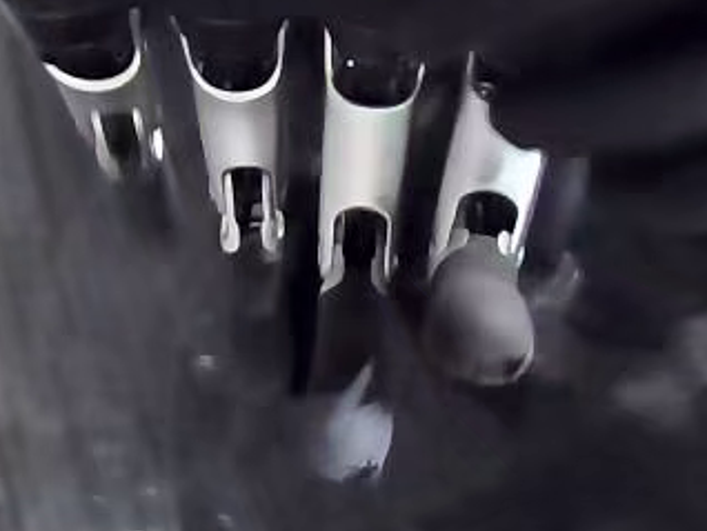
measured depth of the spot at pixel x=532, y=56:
6.1cm
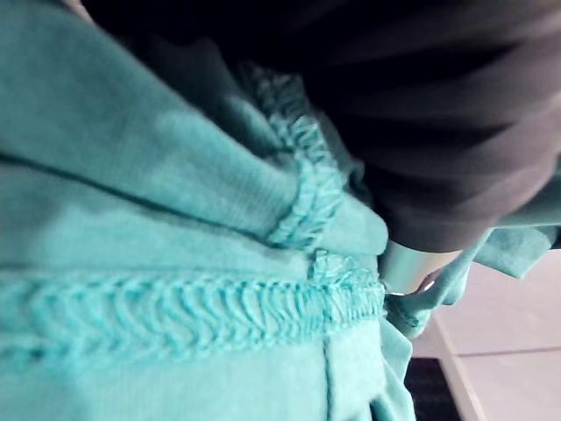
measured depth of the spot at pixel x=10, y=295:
3.6cm
